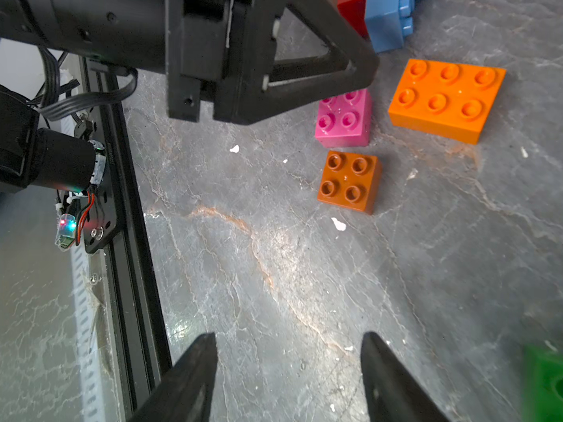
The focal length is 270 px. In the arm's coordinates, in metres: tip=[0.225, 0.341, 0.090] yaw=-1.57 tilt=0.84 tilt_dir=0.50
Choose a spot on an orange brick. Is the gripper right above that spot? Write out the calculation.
Orange brick: pixel (445, 94)
Spot straight below the gripper: (351, 313)
Gap right in the picture: about 0.064 m
Gap up in the picture: about 0.110 m
Picture right, in the arm's axes = (cos(yaw), sin(yaw)) = (cos(-1.57), sin(-1.57)) = (0.001, -1.000)
Picture up, in the arm's axes = (-sin(yaw), cos(yaw)) = (1.000, 0.001)
Move = gap right * picture right + gap up * picture up = 0.064 * (0.001, -1.000) + 0.110 * (1.000, 0.001) = (0.110, -0.064) m
Goal = tip + move = (0.225, 0.341) + (0.110, -0.064) = (0.335, 0.277) m
Distance to move = sqrt(0.110^2 + (-0.064)^2) = 0.127 m
Lined up (within 0.02 m)? 0.127 >= 0.02, so no
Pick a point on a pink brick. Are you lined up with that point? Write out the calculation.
Pink brick: pixel (342, 125)
Spot straight below the gripper: (351, 313)
Gap right in the picture: about 0.008 m, after correcting for the viewing angle (in raw pixels, the point is left of the landing spot)
Gap up in the picture: about 0.105 m
Picture right, in the arm's axes = (cos(yaw), sin(yaw)) = (cos(-1.57), sin(-1.57)) = (0.001, -1.000)
Picture up, in the arm's axes = (-sin(yaw), cos(yaw)) = (1.000, 0.001)
Move = gap right * picture right + gap up * picture up = 0.008 * (0.001, -1.000) + 0.105 * (1.000, 0.001) = (0.105, -0.008) m
Goal = tip + move = (0.225, 0.341) + (0.105, -0.008) = (0.330, 0.333) m
Distance to move = sqrt(0.105^2 + (-0.008)^2) = 0.105 m
Lined up (within 0.02 m)? 0.105 >= 0.02, so no
